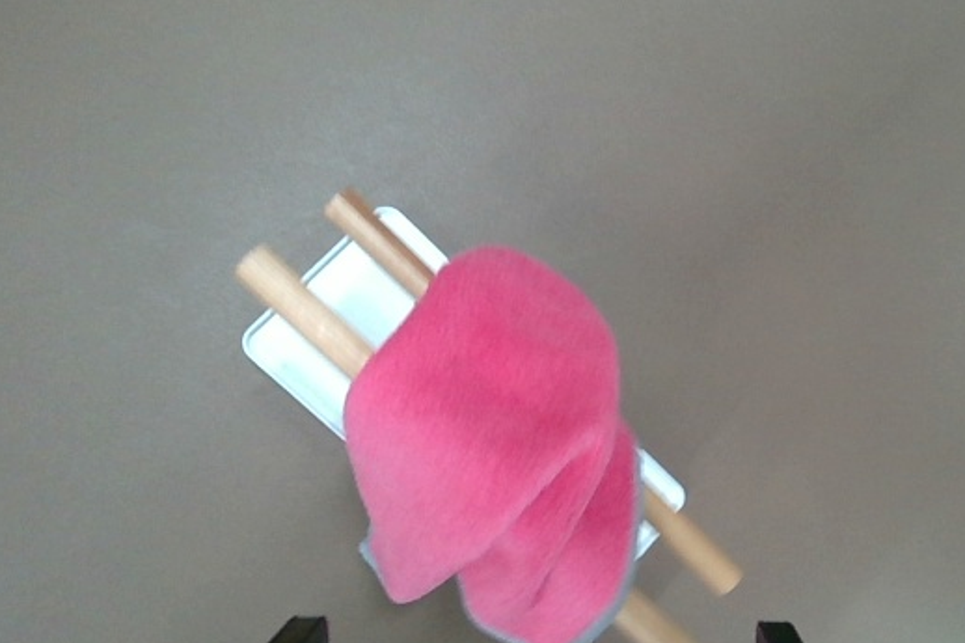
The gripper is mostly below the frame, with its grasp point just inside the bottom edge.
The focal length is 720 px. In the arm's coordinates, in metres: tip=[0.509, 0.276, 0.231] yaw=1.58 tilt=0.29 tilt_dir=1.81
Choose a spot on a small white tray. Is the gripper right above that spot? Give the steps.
Small white tray: at (347, 280)
Spot straight below the gripper: (488, 533)
Offset right in the picture ~ -0.052 m
Offset up in the picture ~ 0.103 m
Picture right, in the arm's axes = (cos(yaw), sin(yaw)) = (cos(1.58), sin(1.58)) = (-0.009, 1.000)
Picture up, in the arm's axes = (-sin(yaw), cos(yaw)) = (-1.000, -0.009)
Move = offset right * picture right + offset up * picture up = -0.052 * (-0.009, 1.000) + 0.103 * (-1.000, -0.009) = (-0.103, -0.053) m
Target = tip + move = (0.509, 0.276) + (-0.103, -0.053) = (0.406, 0.223) m
Distance to move = sqrt((-0.103)**2 + (-0.053)**2) = 0.116 m
Lined up (within 0.02 m)? 0.116 >= 0.02, so no
